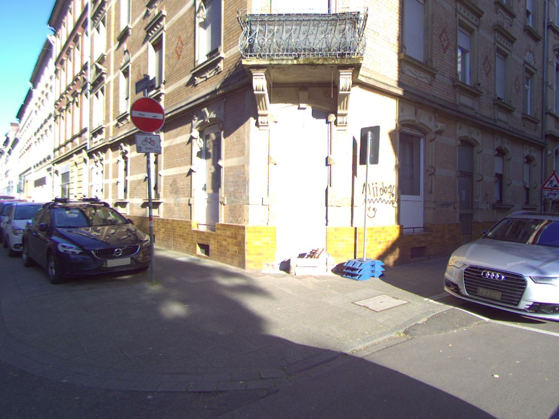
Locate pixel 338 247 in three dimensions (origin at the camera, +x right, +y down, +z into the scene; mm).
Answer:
(1261, 766, 7823)

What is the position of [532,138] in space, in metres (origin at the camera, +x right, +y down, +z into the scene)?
(9.83, -2.65, 14.04)

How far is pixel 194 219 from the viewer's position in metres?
10.2

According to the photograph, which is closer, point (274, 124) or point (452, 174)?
point (274, 124)

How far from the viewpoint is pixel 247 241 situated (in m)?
7.99

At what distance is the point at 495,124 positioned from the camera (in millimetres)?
11813

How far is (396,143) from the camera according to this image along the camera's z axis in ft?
28.7

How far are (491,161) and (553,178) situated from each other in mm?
5031

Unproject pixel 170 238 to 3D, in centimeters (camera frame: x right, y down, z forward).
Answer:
(-327, 86, 1129)

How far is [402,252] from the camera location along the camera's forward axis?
28.6ft

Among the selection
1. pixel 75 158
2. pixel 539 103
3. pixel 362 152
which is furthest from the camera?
pixel 75 158

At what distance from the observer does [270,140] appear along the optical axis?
8.00m

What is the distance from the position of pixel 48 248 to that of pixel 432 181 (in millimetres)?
8999

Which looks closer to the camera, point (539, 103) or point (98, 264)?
point (98, 264)

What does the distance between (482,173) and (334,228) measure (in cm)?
656

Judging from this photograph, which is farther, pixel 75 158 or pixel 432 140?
pixel 75 158

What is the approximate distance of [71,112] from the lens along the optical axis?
2455cm

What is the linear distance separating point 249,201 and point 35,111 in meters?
42.3

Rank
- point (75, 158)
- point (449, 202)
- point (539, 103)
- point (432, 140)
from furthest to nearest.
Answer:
1. point (75, 158)
2. point (539, 103)
3. point (449, 202)
4. point (432, 140)

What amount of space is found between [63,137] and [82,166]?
6.87m

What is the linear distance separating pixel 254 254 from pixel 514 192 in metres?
10.8

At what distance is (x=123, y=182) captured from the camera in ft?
52.8

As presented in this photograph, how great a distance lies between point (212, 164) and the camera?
1055 cm
